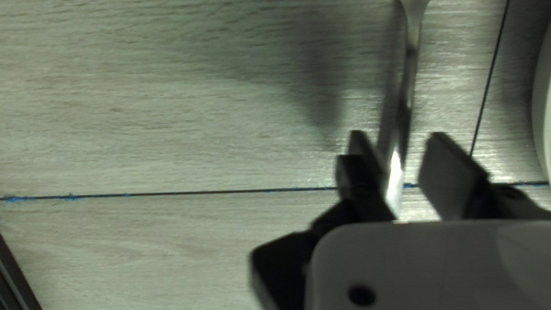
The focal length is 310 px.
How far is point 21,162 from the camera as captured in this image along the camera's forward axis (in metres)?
0.162

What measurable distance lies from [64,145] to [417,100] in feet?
0.592

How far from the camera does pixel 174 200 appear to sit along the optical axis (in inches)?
6.91

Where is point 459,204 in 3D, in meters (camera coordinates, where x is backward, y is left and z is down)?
(-0.126, -0.076, 0.021)

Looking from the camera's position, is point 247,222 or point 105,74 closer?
point 105,74

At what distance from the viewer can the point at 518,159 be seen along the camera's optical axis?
16.7cm

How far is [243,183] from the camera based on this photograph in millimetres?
172

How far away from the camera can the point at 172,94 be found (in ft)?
0.486

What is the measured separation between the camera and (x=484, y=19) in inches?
5.39

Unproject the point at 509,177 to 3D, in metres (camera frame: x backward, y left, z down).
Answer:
(-0.173, -0.132, 0.013)

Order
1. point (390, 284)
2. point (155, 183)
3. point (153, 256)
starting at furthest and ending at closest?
point (153, 256), point (155, 183), point (390, 284)

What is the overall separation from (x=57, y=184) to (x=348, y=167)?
15.5 centimetres

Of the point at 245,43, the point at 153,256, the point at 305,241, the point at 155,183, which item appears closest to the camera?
the point at 305,241

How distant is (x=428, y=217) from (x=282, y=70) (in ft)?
0.400

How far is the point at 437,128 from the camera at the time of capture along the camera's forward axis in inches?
6.28

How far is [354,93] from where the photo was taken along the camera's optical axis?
15.0 cm

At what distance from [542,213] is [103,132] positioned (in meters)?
0.186

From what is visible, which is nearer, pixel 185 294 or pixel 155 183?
pixel 155 183

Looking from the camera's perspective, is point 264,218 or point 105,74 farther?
point 264,218

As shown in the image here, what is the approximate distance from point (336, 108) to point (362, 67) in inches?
0.89

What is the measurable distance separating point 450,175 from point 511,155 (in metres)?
0.064

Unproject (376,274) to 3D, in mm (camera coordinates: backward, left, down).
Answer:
(-69, -23, 27)

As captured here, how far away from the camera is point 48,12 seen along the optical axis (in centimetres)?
13.1
